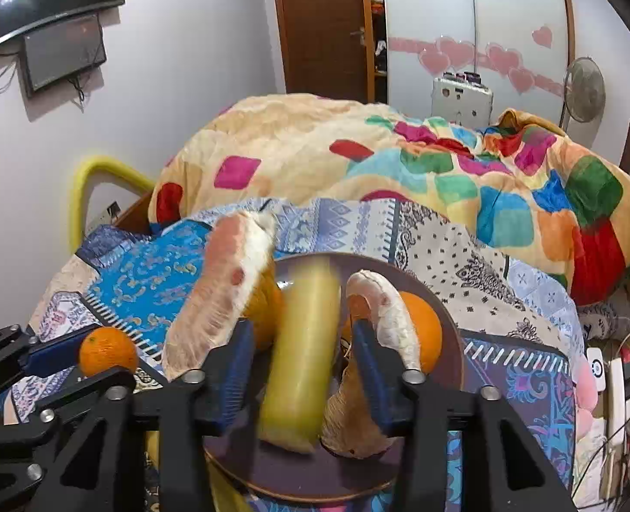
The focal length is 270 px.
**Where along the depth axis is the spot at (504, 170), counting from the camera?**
45.1 cm.

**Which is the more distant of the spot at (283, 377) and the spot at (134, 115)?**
The spot at (134, 115).

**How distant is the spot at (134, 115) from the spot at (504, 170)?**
149.9 cm.

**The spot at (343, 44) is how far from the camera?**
181.3 cm.

